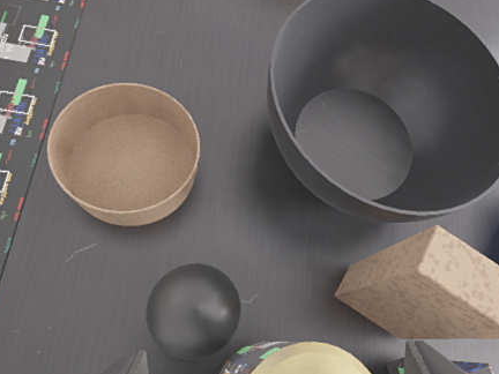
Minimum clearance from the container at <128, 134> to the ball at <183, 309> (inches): 1.6 inches
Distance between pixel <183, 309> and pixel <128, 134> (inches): 5.9 inches
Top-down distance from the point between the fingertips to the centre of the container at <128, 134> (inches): 5.9 inches
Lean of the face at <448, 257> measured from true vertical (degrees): 90°
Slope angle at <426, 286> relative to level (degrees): 90°
